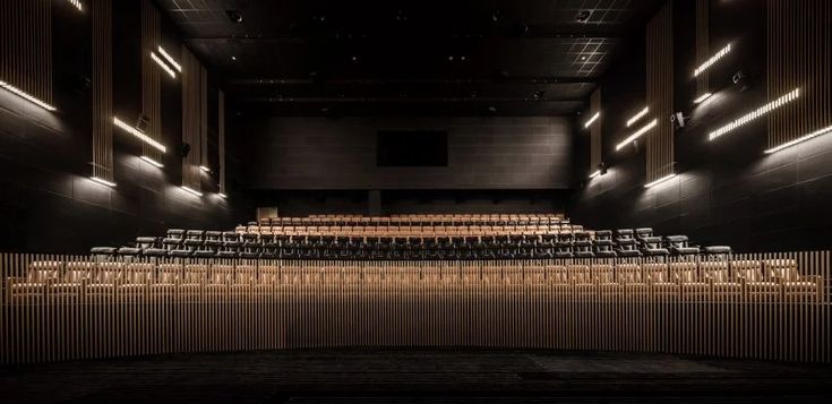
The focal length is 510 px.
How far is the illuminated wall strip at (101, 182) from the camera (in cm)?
773.2
